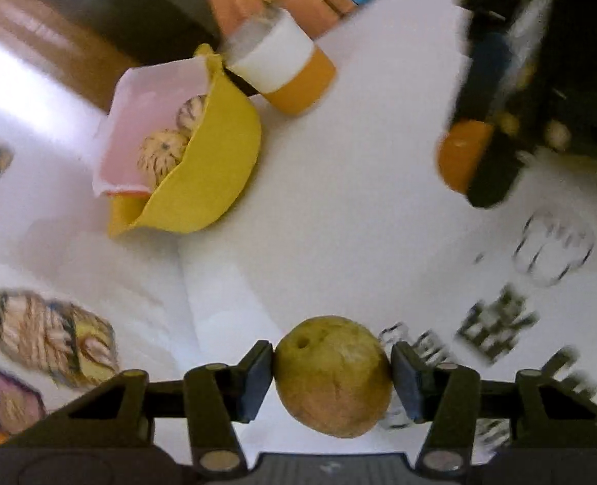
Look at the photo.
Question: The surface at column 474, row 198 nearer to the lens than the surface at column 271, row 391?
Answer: Yes.

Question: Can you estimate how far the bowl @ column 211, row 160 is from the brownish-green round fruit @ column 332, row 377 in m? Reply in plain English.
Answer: Estimated: 0.246 m.

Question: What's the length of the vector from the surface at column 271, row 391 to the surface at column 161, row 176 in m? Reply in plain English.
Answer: Best guess: 0.195 m.

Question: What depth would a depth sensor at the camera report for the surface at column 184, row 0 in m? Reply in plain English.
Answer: Its depth is about 0.548 m.

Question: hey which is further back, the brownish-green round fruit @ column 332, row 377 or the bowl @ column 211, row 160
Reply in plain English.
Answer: The bowl lies farther out.

